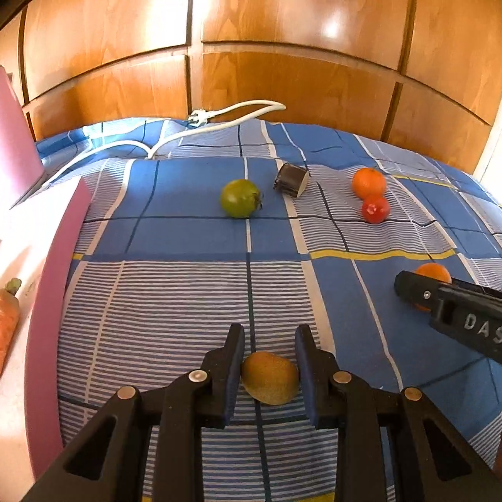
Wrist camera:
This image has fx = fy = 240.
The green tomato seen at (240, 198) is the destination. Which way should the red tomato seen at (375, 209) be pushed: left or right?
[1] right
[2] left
[2] left
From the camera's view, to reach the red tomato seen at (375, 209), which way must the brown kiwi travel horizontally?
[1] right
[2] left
[1] right
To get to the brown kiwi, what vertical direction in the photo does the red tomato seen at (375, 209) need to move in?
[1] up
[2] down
[2] down
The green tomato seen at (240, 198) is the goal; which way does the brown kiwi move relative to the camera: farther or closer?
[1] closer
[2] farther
[2] farther
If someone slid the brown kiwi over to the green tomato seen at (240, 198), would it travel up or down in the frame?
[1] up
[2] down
[1] up
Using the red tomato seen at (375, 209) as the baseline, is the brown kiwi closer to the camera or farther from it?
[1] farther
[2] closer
[2] closer
